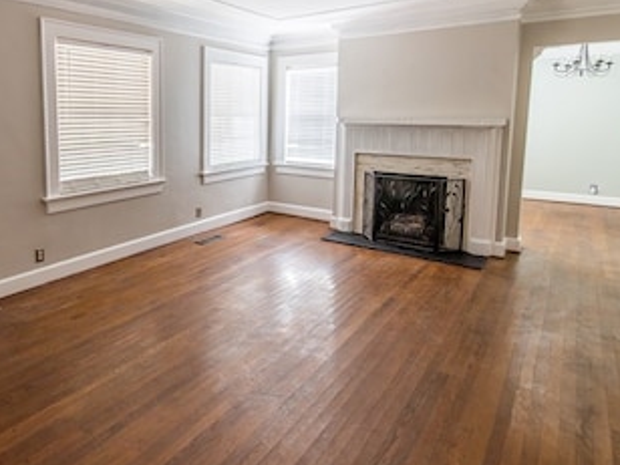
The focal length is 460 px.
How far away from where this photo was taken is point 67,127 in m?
3.48

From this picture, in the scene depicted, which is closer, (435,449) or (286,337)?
(435,449)

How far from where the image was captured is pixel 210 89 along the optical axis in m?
5.09

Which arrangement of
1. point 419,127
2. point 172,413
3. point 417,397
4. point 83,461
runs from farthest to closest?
1. point 419,127
2. point 417,397
3. point 172,413
4. point 83,461

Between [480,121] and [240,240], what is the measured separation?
8.93 ft

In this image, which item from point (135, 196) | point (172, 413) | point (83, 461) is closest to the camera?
point (83, 461)

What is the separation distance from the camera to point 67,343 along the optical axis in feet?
9.10

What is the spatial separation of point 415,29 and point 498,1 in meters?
0.78

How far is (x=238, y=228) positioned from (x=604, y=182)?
589 centimetres

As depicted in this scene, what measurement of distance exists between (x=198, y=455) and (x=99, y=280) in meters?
2.20

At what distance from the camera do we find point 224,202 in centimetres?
575

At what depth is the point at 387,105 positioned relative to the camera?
5400 millimetres

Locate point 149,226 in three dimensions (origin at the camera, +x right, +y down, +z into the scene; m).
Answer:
(-1.70, -0.06, 4.61)

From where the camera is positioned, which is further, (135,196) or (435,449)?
(135,196)

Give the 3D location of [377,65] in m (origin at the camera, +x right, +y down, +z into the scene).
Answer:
(0.69, -1.91, 5.34)

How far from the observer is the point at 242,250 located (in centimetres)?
493

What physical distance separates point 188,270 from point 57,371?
180cm

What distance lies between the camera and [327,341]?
3.22 meters

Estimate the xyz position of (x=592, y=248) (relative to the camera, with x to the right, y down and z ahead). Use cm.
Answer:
(282, 7, 594)

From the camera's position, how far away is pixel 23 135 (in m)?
3.13

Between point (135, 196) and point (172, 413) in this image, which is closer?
point (172, 413)

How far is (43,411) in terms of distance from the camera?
2.16 metres

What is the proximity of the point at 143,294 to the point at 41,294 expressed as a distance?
2.71ft
